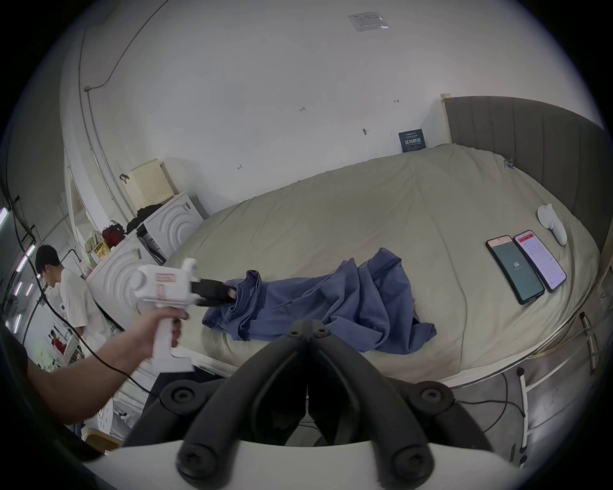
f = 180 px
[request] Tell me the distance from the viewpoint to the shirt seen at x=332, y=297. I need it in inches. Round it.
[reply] Roughly 11 inches.
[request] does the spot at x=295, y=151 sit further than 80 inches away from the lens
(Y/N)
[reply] N.
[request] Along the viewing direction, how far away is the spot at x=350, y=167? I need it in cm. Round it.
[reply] Roughly 101 centimetres.
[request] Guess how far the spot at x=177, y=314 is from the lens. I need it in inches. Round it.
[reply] Roughly 10 inches.
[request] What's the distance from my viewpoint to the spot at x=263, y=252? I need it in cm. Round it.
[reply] Roughly 58 centimetres.
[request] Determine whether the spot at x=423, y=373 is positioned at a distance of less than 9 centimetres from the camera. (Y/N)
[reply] N.
